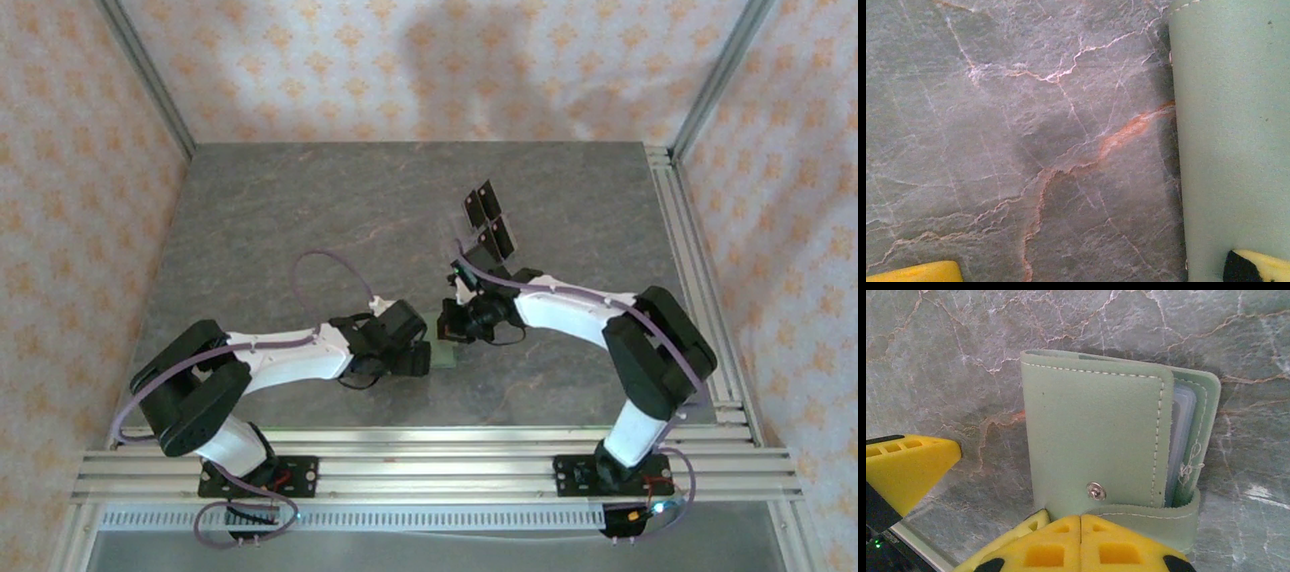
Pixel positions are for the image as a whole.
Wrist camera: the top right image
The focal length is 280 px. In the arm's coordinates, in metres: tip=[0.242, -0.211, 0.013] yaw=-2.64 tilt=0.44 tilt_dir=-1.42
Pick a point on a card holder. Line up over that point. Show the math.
Card holder: at (1243, 135)
Spot straight below the gripper: (1087, 259)
Offset right in the picture ≈ 0.046 m
Offset up in the picture ≈ 0.043 m
Picture right, in the arm's axes = (cos(yaw), sin(yaw)) = (cos(-2.64), sin(-2.64)) = (-0.877, -0.481)
Picture up, in the arm's axes = (-sin(yaw), cos(yaw)) = (0.481, -0.877)
Move = offset right × picture right + offset up × picture up = 0.046 × (-0.877, -0.481) + 0.043 × (0.481, -0.877) = (-0.020, -0.060) m
New position = tip + move = (0.242, -0.211) + (-0.020, -0.060) = (0.222, -0.271) m
Length of the move = √((-0.020)² + (-0.060)²) = 0.063 m
Lined up to begin with (within 0.02 m)? 0.063 ≥ 0.02, so no
